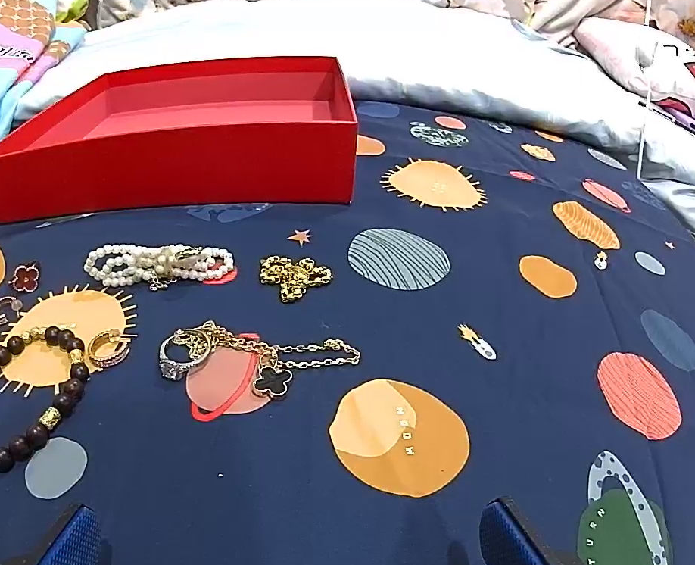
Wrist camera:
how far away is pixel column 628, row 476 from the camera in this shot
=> About 14.1 cm.
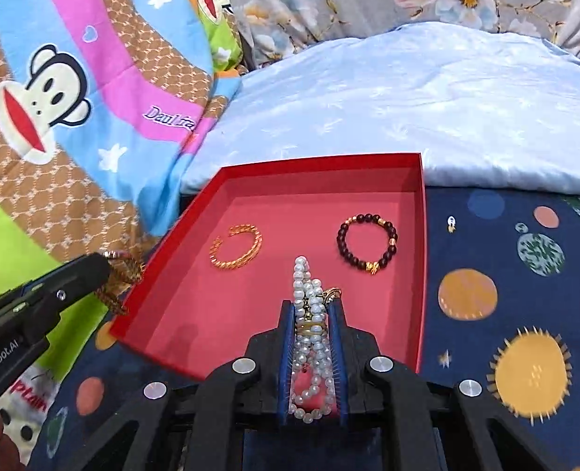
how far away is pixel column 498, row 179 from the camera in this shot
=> About 24.2 cm.
